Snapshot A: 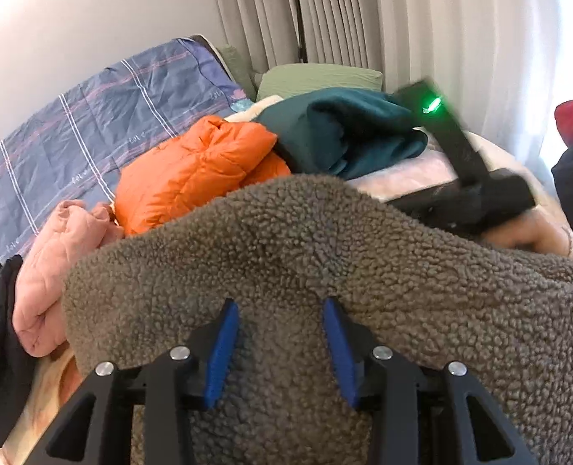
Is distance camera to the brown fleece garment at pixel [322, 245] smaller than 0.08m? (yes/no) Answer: No
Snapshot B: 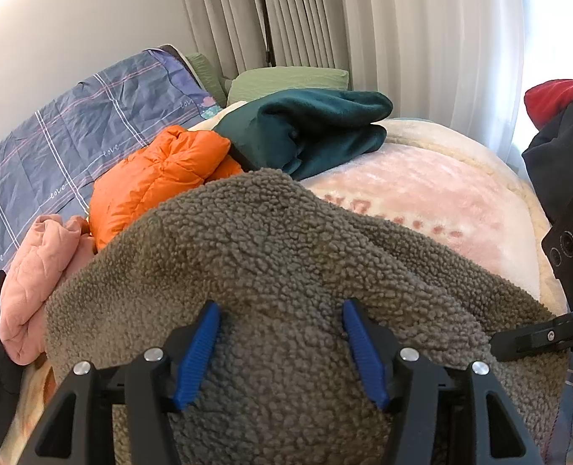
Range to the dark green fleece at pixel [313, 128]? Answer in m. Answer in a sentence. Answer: As far as I can tell, the dark green fleece at pixel [313, 128] is 0.343m from the camera.
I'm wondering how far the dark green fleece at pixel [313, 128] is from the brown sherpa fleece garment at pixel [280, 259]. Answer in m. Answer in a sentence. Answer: The vector from the brown sherpa fleece garment at pixel [280, 259] to the dark green fleece at pixel [313, 128] has a length of 0.267m.
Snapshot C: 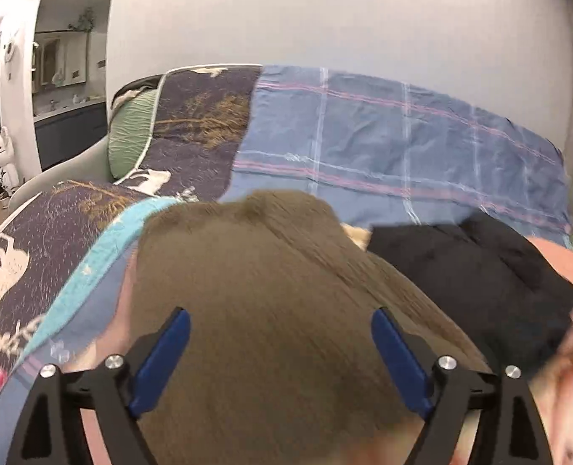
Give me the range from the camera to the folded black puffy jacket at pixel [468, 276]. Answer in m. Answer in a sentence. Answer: From the viewpoint of this photo, the folded black puffy jacket at pixel [468, 276] is 0.231m away.
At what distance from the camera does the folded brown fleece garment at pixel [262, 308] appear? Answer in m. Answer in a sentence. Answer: The distance between the lens and the folded brown fleece garment at pixel [262, 308] is 0.152m.
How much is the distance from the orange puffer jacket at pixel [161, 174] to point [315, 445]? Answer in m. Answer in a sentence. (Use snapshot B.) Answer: A string stretched from the orange puffer jacket at pixel [161, 174] to point [315, 445] would measure 0.299m.
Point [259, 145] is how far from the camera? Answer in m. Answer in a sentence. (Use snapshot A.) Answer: As far as I can tell, point [259, 145] is 0.297m from the camera.
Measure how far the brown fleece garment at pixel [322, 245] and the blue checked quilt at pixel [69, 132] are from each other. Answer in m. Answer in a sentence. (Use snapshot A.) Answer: The vector from the brown fleece garment at pixel [322, 245] to the blue checked quilt at pixel [69, 132] has a length of 1.063m.
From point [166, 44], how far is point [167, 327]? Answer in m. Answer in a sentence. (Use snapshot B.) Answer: The Euclidean distance from point [166, 44] to point [167, 327] measures 1.386m.
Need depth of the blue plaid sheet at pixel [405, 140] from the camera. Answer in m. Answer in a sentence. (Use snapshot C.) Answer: The depth of the blue plaid sheet at pixel [405, 140] is 0.804m.
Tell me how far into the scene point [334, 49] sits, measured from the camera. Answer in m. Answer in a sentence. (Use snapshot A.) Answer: The camera sees point [334, 49] at a depth of 0.931m.
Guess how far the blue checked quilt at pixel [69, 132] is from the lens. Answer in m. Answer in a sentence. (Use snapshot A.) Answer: Looking through the camera, the blue checked quilt at pixel [69, 132] is about 0.665m away.
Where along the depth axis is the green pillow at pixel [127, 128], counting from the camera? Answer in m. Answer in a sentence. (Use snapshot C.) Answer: Seen from the camera, the green pillow at pixel [127, 128] lies at a depth of 0.916m.
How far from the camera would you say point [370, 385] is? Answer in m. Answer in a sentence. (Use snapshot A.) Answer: Measured from the camera, point [370, 385] is 0.065m away.
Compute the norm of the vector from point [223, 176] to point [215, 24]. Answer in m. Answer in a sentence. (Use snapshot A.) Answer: Taking depth into account, point [223, 176] and point [215, 24] are 1.428m apart.
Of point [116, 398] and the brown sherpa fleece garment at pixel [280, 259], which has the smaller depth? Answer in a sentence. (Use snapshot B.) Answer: Weighing point [116, 398] against the brown sherpa fleece garment at pixel [280, 259] for camera distance, the nearer is point [116, 398].
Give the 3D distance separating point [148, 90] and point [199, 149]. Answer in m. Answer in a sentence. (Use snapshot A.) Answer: Between point [148, 90] and point [199, 149], the distance is 0.828m.
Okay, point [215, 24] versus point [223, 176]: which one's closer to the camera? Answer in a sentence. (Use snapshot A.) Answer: For point [215, 24] versus point [223, 176], closer to the camera is point [223, 176].
